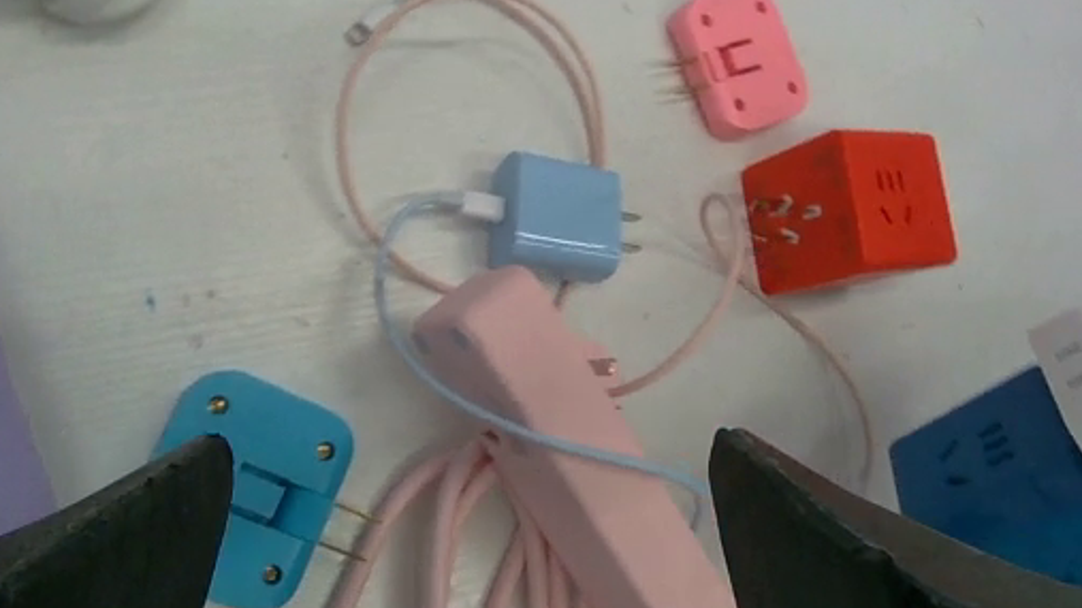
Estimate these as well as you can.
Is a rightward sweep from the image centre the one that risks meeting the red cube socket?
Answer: yes
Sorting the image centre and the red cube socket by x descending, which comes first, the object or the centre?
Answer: the object
